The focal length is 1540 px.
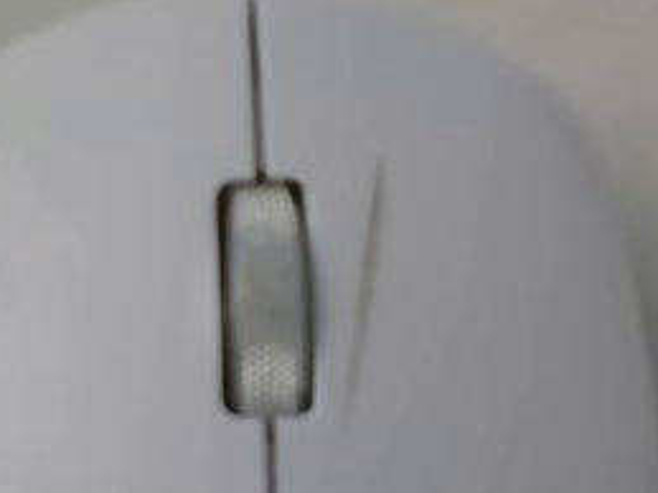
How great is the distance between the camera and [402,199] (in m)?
0.100

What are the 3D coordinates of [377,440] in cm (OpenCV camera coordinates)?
(0.3, 1.2, 9.6)

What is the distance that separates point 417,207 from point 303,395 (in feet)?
0.048

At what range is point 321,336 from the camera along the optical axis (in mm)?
97

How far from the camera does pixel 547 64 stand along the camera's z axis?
0.563 feet

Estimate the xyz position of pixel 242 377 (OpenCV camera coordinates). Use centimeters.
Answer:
(-0.5, 0.8, 9.6)

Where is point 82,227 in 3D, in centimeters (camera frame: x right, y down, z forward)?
(-1.6, -0.1, 9.8)

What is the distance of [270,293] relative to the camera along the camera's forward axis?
0.096 meters

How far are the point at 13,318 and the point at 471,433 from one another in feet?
0.098

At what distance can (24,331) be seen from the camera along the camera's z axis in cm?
9.7

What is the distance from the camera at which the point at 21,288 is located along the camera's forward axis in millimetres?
98

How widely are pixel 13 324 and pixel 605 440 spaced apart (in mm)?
39

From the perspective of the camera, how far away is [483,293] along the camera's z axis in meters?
0.101

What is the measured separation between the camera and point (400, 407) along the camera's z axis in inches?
3.81

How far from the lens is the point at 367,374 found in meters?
0.097
